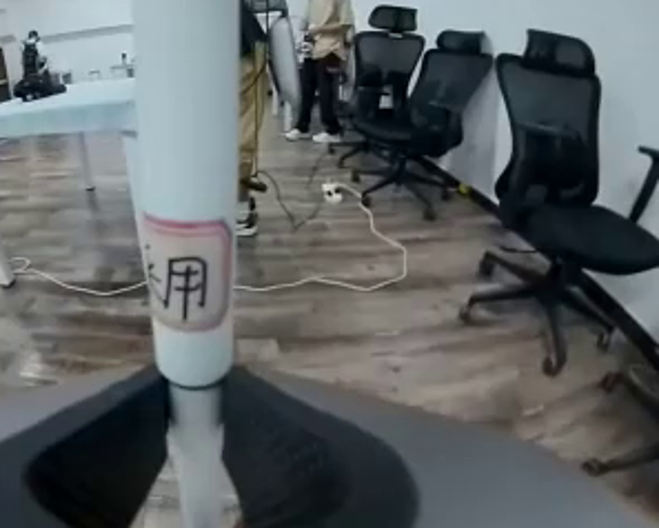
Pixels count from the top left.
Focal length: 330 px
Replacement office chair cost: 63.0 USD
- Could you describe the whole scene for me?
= A pale pole with a handwritten label in a reddish border stands in the foreground, with dark and grey shapes at the bottom of the view. Behind it, black mesh office chairs line a white wall on the right, and a white cable runs across the wood-look floor. People are partly visible in the background, and a light-coloured table is on the left.
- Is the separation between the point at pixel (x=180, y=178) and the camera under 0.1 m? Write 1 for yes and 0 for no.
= 1
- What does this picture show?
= It shows a room with a wood-look floor, black office chairs along a white wall, people standing in the background, and a pale pole with a handwritten label up close.
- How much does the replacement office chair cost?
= 63.0 USD
